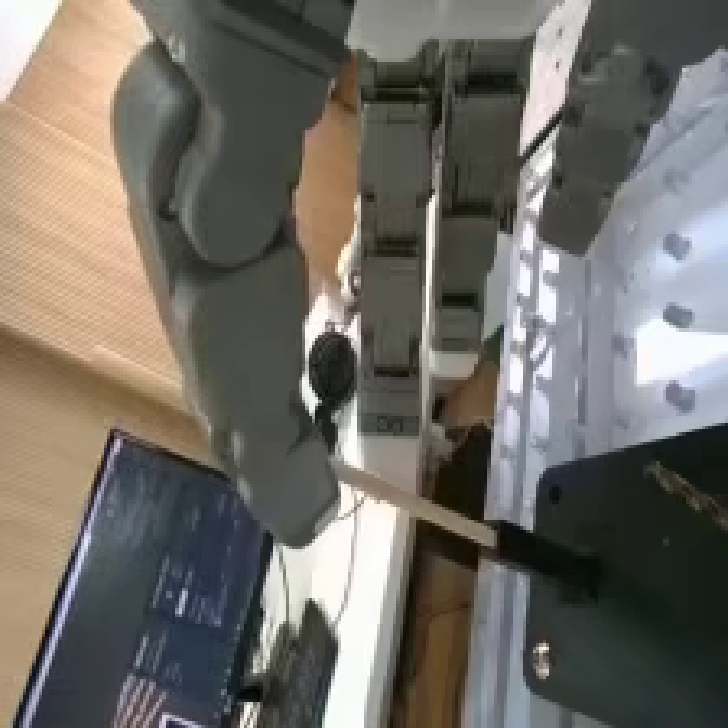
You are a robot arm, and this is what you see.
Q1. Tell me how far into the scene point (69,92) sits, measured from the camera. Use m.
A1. 2.54 m

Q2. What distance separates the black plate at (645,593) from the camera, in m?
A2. 0.14 m

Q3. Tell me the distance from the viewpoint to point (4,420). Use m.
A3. 2.25 m

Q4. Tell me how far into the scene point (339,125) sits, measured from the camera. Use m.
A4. 3.32 m

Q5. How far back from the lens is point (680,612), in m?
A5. 0.13 m

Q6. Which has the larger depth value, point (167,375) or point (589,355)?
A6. point (167,375)

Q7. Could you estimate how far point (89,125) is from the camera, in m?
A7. 2.53 m

